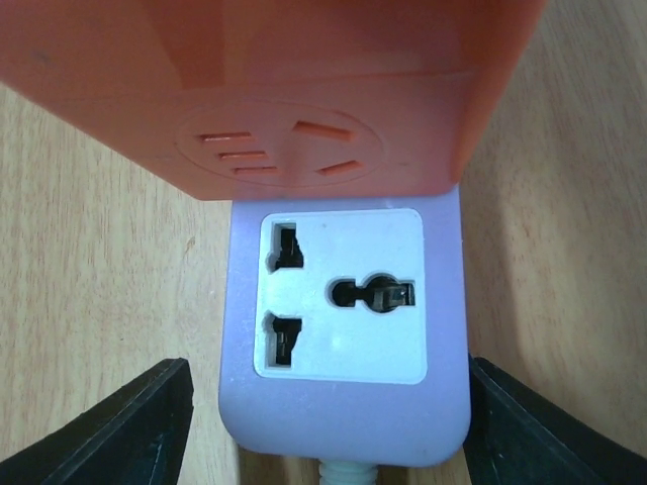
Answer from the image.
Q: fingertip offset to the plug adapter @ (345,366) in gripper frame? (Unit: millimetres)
4 mm to the right / 17 mm up / 13 mm back
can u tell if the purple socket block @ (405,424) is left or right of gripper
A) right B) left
A
